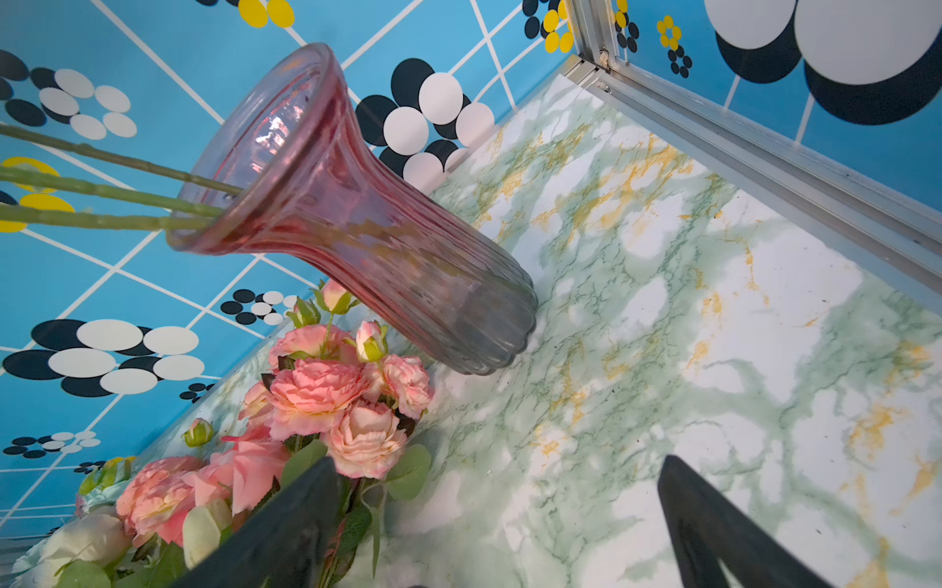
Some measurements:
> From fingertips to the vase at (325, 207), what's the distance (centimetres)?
About 11.3 centimeters
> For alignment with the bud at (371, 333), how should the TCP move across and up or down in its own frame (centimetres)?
Left: 9.9 centimeters, down: 6.5 centimeters
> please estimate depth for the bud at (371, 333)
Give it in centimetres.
About 27.1 centimeters
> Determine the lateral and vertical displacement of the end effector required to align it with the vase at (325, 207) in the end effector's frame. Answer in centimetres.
Left: 6.9 centimeters, up: 5.5 centimeters
